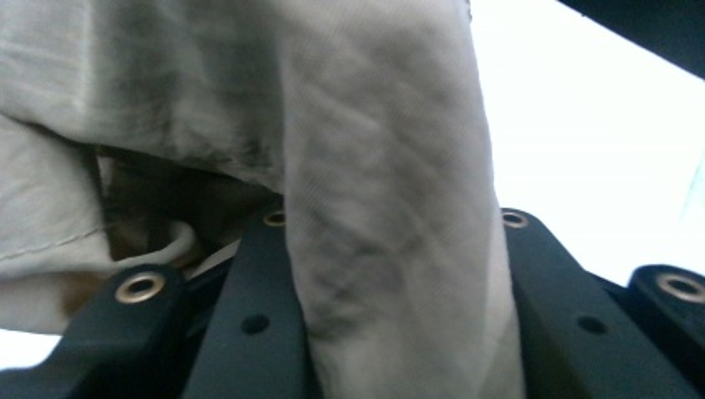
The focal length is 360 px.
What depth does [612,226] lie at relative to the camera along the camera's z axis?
0.25 meters

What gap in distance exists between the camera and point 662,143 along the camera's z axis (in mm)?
290

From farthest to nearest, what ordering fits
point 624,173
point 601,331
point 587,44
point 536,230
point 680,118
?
1. point 587,44
2. point 680,118
3. point 624,173
4. point 536,230
5. point 601,331

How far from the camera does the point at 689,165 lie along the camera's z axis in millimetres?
284

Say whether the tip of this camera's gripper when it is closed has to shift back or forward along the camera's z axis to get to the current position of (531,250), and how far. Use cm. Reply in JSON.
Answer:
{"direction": "back", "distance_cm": 3.4}

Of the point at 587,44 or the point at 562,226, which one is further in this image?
the point at 587,44

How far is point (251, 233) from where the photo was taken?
0.08 m

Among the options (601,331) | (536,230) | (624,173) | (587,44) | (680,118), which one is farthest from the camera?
(587,44)

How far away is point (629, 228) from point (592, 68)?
0.502ft

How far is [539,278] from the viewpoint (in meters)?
0.07

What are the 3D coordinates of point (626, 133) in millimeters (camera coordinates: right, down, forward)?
(222, -54, 291)

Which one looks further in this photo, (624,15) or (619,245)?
(624,15)

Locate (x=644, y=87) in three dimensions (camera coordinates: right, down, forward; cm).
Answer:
(25.7, -9.9, 31.6)

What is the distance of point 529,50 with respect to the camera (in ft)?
1.05

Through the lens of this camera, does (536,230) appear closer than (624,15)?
Yes

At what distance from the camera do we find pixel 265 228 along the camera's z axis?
0.279ft

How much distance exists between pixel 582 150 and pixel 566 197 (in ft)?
0.16

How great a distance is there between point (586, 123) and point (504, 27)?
0.12 meters

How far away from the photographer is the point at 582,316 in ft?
0.19

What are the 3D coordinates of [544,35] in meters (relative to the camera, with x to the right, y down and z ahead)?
(0.177, -0.151, 0.330)

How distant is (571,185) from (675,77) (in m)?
0.18

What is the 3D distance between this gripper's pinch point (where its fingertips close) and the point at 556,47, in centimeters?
31.3

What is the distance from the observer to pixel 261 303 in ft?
0.21

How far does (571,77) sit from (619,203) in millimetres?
120

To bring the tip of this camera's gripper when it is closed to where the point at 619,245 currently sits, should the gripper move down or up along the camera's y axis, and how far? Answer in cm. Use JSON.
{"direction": "down", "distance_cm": 3.6}

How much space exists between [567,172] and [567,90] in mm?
84

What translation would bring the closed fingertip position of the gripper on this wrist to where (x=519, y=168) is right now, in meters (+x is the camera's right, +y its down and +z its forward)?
(0.117, -0.018, 0.156)
